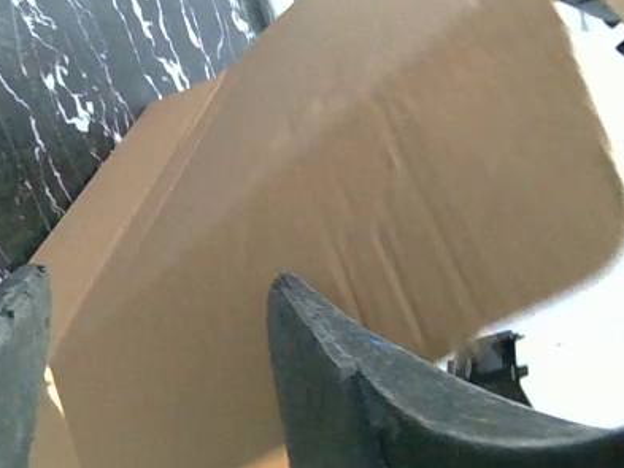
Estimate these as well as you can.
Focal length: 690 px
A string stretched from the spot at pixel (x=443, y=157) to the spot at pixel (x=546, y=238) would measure 2.5 centimeters.
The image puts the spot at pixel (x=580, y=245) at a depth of 13.6 centimeters.
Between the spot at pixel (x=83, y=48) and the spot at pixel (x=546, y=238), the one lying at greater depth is the spot at pixel (x=83, y=48).
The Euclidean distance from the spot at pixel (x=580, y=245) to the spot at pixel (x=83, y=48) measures 32.9 centimeters.
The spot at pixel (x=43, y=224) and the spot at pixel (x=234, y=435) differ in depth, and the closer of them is the spot at pixel (x=234, y=435).
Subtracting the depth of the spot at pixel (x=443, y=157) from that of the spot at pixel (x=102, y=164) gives 23.5 centimeters.
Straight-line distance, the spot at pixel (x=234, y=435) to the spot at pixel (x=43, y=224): 20.3 centimeters.
